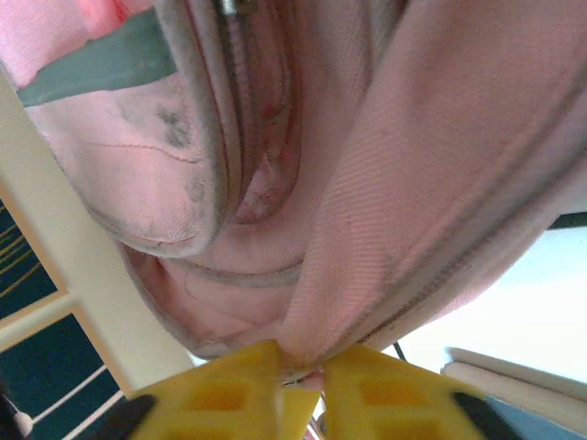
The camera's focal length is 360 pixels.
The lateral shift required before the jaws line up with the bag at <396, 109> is 1.6 cm right.
